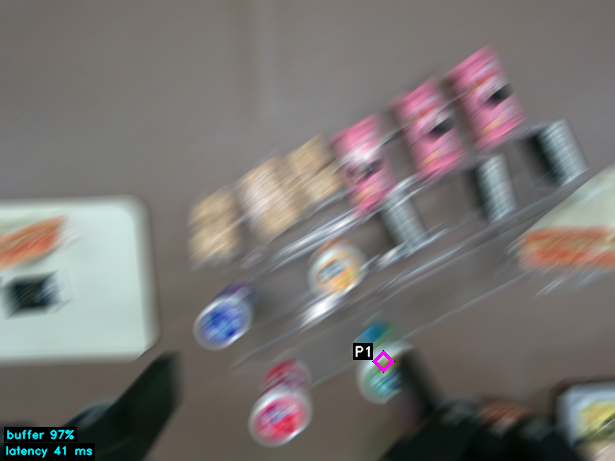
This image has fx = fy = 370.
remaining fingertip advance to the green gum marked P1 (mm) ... 230
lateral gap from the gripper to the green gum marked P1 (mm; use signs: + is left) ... -86
